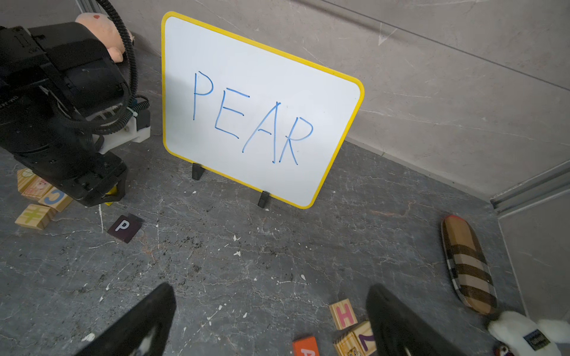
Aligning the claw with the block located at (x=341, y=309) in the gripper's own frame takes 10cm to the right and 21cm down.
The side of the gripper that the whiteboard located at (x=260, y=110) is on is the left.
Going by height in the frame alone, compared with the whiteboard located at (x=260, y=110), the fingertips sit lower.
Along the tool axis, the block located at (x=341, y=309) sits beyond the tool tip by 12cm.
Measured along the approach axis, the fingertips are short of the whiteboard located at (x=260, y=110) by 25cm.
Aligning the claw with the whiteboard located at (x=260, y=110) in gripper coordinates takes 3cm to the left and 4cm up.
